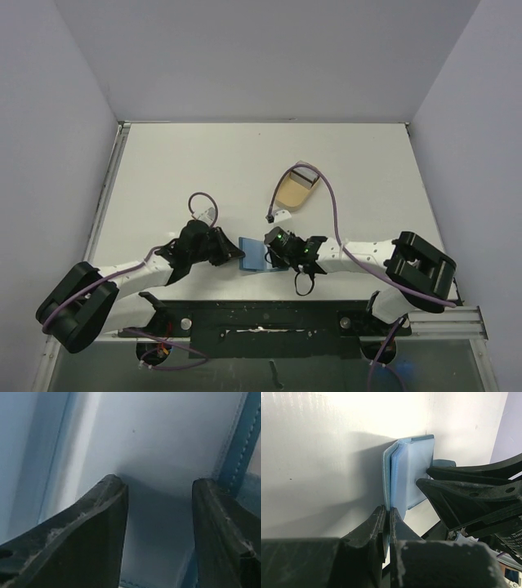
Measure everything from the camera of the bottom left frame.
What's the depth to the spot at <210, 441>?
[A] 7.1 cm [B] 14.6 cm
B
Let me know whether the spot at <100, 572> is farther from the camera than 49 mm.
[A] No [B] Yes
B
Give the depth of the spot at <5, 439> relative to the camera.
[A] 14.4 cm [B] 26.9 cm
A
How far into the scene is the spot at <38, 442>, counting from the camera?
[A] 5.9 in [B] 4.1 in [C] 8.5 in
A
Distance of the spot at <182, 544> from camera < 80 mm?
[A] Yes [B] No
B
